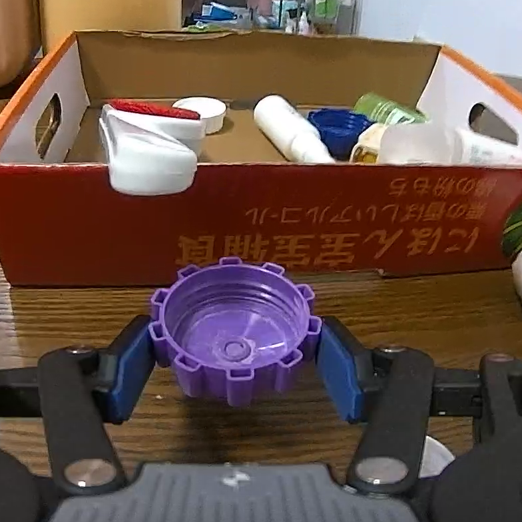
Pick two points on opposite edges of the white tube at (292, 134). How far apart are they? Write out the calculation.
Actual size: about 2.9 cm
Opposite edges: (277, 149), (308, 120)
Apparent size = sqrt((308 - 277)^2 + (149 - 120)^2) = 42 px
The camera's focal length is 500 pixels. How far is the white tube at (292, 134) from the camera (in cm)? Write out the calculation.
Distance from the camera = focal length * actual size / apparent size = 500 * 2.9 / 42 = 34.5 cm
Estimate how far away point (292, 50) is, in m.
0.40
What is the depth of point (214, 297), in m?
0.17
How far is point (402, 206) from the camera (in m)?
0.22
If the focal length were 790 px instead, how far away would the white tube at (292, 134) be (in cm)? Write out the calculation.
Distance from the camera = focal length * actual size / apparent size = 790 * 2.9 / 42 = 54.5 cm
